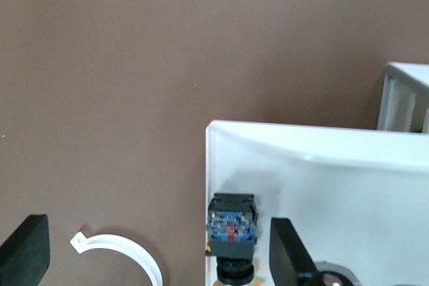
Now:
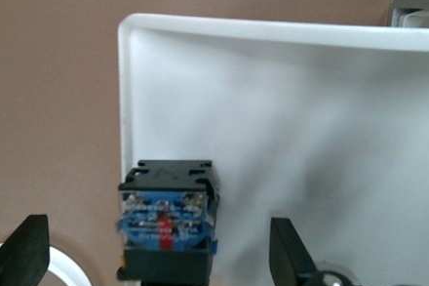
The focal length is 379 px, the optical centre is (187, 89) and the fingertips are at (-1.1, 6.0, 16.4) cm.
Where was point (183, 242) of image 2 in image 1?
[240, 237]
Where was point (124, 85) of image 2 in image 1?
[208, 155]
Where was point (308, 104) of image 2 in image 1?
[311, 163]
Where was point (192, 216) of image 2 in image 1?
[244, 224]
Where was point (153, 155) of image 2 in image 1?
[222, 190]
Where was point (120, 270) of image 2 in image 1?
[207, 251]
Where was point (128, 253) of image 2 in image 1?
[211, 242]
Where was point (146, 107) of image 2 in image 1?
[220, 166]
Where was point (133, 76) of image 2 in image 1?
[213, 151]
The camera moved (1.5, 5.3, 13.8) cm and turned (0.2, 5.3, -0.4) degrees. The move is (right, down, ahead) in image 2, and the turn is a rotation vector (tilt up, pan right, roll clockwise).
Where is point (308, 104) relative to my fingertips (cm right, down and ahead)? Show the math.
Match in image 1: (311, 163)
Lens distortion: small
With the camera's turn undone = (311, 163) rotated by (-0.2, -5.3, 0.4) degrees = (273, 163)
Disparity in y = 163 − 104 = 59 px
Pixels from centre = 163 − 89 = 74 px
Depth = (focal length × move down − pixels from centre × move ahead) / disparity = (379 × 5.3 − 74 × 13.8) / 59 = (2008.7 − 1021.2) / 59 = 987.5 / 59 = 16.7 cm
Right of the camera = (x − centre x) × depth / focal length = (308 − 187) × 16.7 / 379 = 5.3 cm
Down from the camera = (y − centre y) × depth / focal length = (104 − 89) × 16.7 / 379 = 0.7 cm
Offset = (right, down, depth) − fingertips = (5.3, 0.7, 16.7) − (-1.1, 6.0, 16.4) = (6.4, -5.3, 0.3) cm
Between the fingers? no
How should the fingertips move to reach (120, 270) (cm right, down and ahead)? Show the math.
Match in image 1: (207, 251)
Lens distortion: small
With the camera's turn undone = (207, 251) rotated by (-0.2, -5.3, 0.4) degrees = (171, 253)
Disparity in x = 171 − 120 = 51 px
Pixels from centre = 171 − 187 = -16 px
Depth = (focal length × move right − pixels from centre × move ahead) / disparity = (379 × 1.5 − (-16) × 13.8) / 51 = (568.5 − (-220.8)) / 51 = 789.3 / 51 = 15.5 cm
Right of the camera = (x − centre x) × depth / focal length = (120 − 187) × 15.5 / 379 = -2.7 cm
Down from the camera = (y − centre y) × depth / focal length = (270 − 89) × 15.5 / 379 = 7.4 cm
Offset = (right, down, depth) − fingertips = (-2.7, 7.4, 15.5) − (-1.1, 6.0, 16.4) = (-1.6, 1.4, -0.9) cm
Between the fingers? maybe
